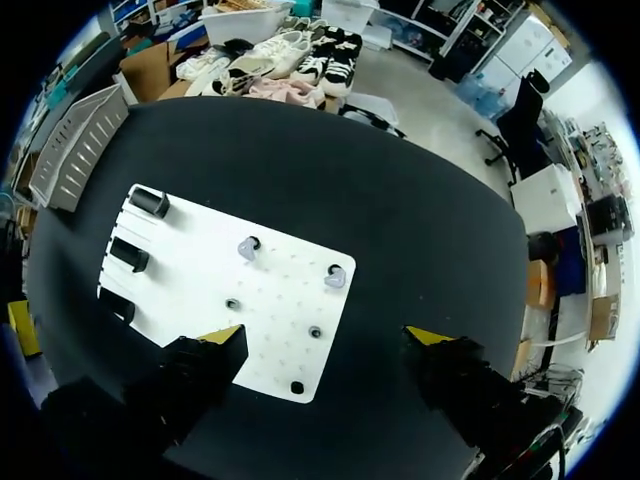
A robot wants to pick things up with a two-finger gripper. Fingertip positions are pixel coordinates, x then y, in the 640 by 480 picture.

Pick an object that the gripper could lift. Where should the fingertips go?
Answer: [[233, 255], [269, 253]]

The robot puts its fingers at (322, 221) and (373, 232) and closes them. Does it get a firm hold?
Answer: No

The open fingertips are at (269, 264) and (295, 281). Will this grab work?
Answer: No

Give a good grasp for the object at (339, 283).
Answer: [[311, 270], [350, 288]]

